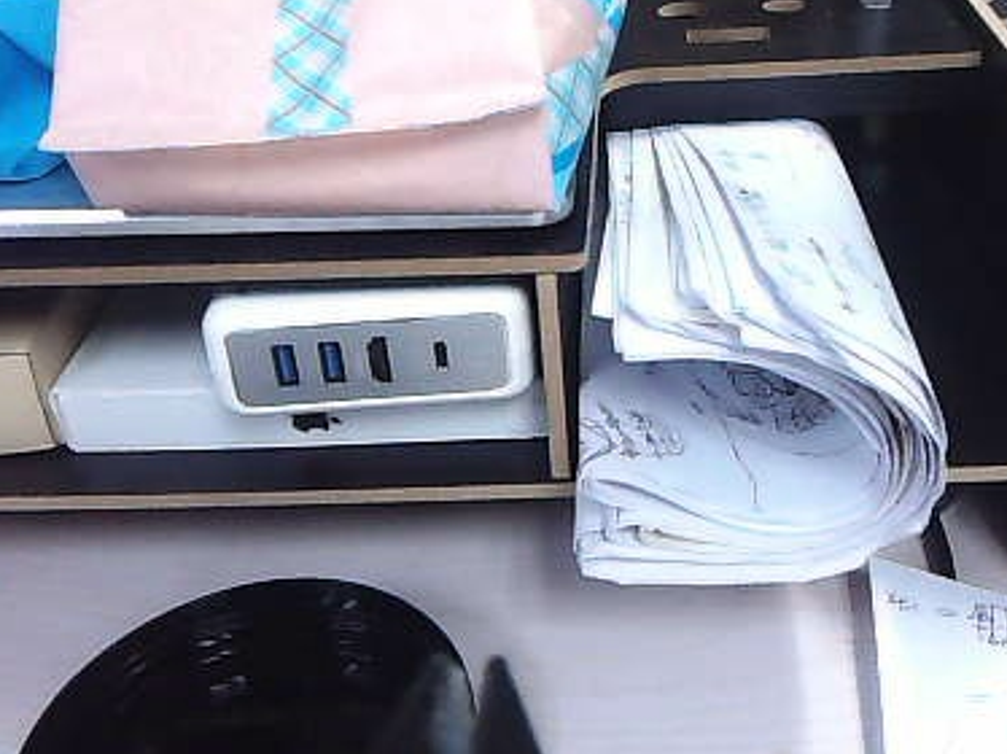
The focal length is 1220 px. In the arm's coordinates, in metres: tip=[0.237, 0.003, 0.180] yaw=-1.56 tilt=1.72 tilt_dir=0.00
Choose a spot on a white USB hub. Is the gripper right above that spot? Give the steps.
White USB hub: at (367, 354)
Going straight down, the gripper lands: below the image
Error right in the image ≈ -0.053 m
Error up in the image ≈ 0.186 m
Image right, in the arm's axes = (cos(yaw), sin(yaw)) = (cos(-1.56), sin(-1.56)) = (0.011, -1.000)
Image up, in the arm's axes = (-sin(yaw), cos(yaw)) = (1.000, 0.011)
Move = error right × image right + error up × image up = -0.053 × (0.011, -1.000) + 0.186 × (1.000, 0.011) = (0.185, 0.055) m
New position = tip + move = (0.237, 0.003) + (0.185, 0.055) = (0.422, 0.058) m
Length of the move = √(0.185² + 0.055²) = 0.193 m
Lined up (within 0.02 m)? 0.193 ≥ 0.02, so no
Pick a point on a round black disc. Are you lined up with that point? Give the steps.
Round black disc: at (230, 717)
Going straight down, the gripper lands: below the image
Error right in the image ≈ -0.090 m
Error up in the image ≈ 0.152 m
Image right, in the arm's axes = (cos(yaw), sin(yaw)) = (cos(-1.56), sin(-1.56)) = (0.011, -1.000)
Image up, in the arm's axes = (-sin(yaw), cos(yaw)) = (1.000, 0.011)
Move = error right × image right + error up × image up = -0.090 × (0.011, -1.000) + 0.152 × (1.000, 0.011) = (0.151, 0.092) m
New position = tip + move = (0.237, 0.003) + (0.151, 0.092) = (0.388, 0.095) m
Length of the move = √(0.151² + 0.092²) = 0.177 m
Lined up (within 0.02 m)? 0.177 ≥ 0.02, so no
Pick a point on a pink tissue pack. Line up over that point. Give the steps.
Pink tissue pack: at (348, 1)
Going straight down, the gripper lands: below the image
Error right in the image ≈ -0.046 m
Error up in the image ≈ 0.186 m
Image right, in the arm's axes = (cos(yaw), sin(yaw)) = (cos(-1.56), sin(-1.56)) = (0.011, -1.000)
Image up, in the arm's axes = (-sin(yaw), cos(yaw)) = (1.000, 0.011)
Move = error right × image right + error up × image up = -0.046 × (0.011, -1.000) + 0.186 × (1.000, 0.011) = (0.185, 0.048) m
New position = tip + move = (0.237, 0.003) + (0.185, 0.048) = (0.422, 0.051) m
Length of the move = √(0.185² + 0.048²) = 0.191 m
Already lined up (within 0.02 m)? 0.191 ≥ 0.02, so no
